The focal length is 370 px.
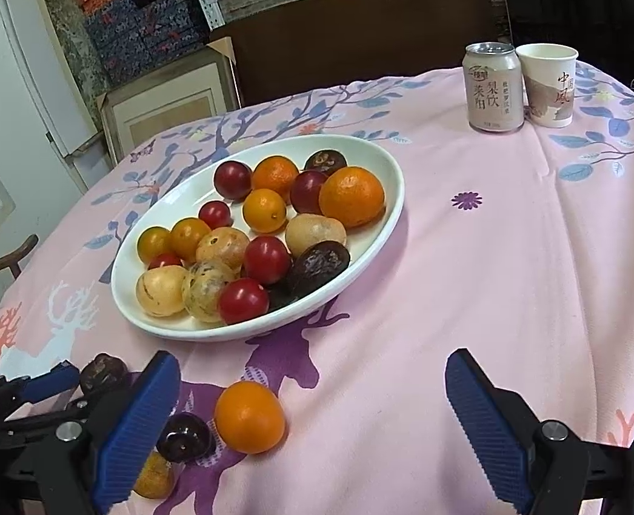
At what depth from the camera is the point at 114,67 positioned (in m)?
1.273

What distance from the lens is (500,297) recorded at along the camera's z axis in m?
0.210

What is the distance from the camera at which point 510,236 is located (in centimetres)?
24.3

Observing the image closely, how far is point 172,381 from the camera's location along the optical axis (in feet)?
0.353

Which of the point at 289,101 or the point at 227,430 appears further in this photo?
the point at 289,101

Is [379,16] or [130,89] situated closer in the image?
[379,16]

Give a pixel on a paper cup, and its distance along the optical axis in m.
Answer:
(547, 82), 0.300 m

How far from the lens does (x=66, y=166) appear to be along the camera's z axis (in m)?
1.213

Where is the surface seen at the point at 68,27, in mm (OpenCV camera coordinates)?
(-1032, -956, 1076)

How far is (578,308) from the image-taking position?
0.606ft

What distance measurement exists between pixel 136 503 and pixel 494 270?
0.269m

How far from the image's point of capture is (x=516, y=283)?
8.44 inches

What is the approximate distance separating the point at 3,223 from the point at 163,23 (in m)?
0.942

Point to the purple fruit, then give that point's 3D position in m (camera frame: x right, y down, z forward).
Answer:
[185,436], at (-0.070, 0.096, 0.175)

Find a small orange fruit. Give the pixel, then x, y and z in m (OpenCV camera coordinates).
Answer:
(154, 474), at (-0.086, 0.115, 0.160)

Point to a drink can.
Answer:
[491, 85]

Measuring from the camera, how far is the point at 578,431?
0.436 feet

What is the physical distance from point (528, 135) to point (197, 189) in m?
0.359

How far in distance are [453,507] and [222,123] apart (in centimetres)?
59.9

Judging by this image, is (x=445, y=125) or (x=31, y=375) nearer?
(x=31, y=375)

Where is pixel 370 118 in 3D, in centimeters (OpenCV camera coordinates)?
(6.7, -17.3, 44.0)
